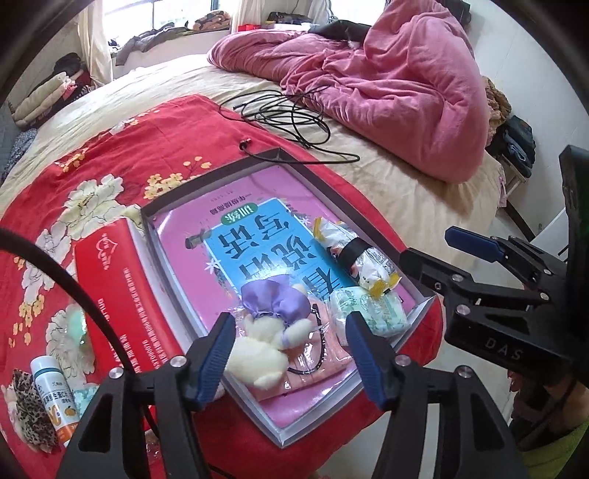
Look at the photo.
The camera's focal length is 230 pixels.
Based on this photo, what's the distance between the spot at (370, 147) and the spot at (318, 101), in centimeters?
roughly 18.3cm

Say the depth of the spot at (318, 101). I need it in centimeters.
I'd estimate 45.8cm.

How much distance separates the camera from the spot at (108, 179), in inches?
That's 11.8in.

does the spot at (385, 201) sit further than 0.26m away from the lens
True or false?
True

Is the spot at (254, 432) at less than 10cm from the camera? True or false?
False

